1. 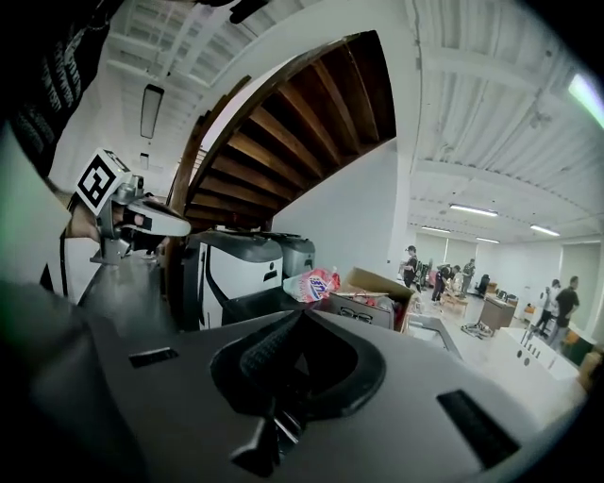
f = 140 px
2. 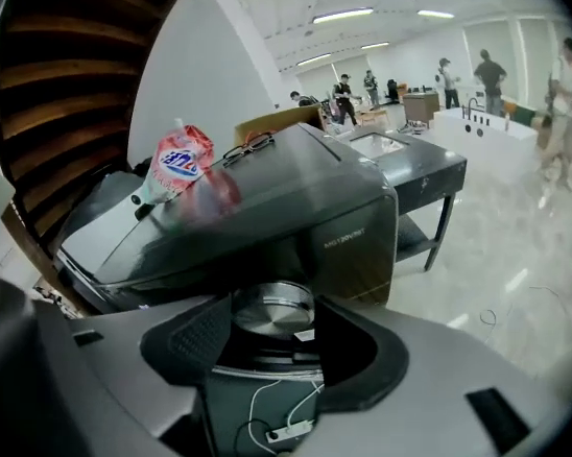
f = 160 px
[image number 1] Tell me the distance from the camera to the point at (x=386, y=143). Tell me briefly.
I'd say 1.45 meters.

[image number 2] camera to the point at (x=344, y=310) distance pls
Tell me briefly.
About 0.07 meters.

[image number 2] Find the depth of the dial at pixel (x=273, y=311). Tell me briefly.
Approximately 0.10 meters.

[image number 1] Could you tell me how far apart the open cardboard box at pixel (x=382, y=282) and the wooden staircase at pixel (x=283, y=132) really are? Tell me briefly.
Somewhere around 1.56 meters.

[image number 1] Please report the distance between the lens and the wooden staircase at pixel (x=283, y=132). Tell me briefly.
Estimated at 1.08 meters.

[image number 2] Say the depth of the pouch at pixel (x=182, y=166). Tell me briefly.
Looks like 0.38 meters.

